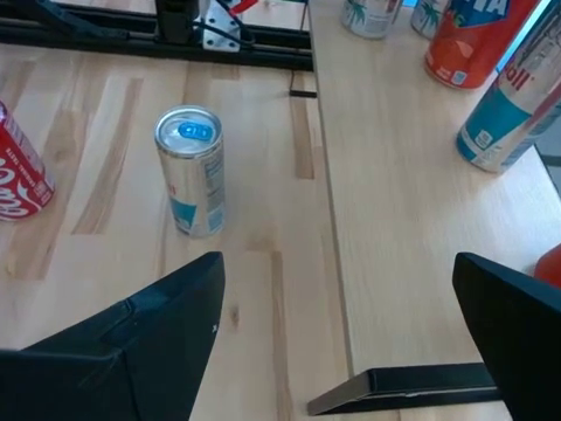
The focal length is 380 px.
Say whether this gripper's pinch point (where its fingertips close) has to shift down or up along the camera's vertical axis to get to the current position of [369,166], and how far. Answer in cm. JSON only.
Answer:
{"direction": "up", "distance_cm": 5.2}

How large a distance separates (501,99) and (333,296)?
234 mm

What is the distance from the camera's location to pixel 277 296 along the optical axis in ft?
1.245

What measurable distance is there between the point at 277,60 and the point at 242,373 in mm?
421

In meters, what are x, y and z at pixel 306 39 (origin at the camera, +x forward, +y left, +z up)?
(0.575, -0.041, 0.261)

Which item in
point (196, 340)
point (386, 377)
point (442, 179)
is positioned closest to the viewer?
point (196, 340)

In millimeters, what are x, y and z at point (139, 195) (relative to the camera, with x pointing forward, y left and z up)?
(425, 151, 16)

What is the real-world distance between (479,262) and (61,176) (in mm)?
443

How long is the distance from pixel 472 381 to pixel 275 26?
23.36 inches

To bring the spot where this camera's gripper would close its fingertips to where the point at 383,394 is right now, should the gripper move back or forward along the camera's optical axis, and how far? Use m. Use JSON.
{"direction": "forward", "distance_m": 0.071}

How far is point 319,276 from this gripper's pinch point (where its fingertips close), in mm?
292

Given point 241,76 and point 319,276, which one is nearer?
point 319,276

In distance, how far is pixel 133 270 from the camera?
37.9 cm

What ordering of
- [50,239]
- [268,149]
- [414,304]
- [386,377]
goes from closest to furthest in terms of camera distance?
[386,377] → [414,304] → [50,239] → [268,149]

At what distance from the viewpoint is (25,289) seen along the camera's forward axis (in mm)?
360

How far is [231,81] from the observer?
1.766 ft

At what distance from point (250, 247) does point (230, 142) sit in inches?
5.78

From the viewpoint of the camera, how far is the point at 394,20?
38.1 centimetres

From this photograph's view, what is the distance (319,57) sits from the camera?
14.12 inches

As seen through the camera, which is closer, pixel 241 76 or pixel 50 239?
pixel 50 239

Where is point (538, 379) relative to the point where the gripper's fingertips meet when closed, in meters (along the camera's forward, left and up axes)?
(-0.037, -0.030, -0.016)

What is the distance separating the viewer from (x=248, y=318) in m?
0.365

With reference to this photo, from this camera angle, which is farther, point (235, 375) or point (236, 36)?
point (236, 36)

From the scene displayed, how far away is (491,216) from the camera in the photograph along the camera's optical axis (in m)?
0.276

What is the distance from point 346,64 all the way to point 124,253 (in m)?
0.282

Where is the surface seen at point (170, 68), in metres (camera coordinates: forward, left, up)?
(0.539, 0.151, 0.197)

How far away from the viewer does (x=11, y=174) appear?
1.133 ft
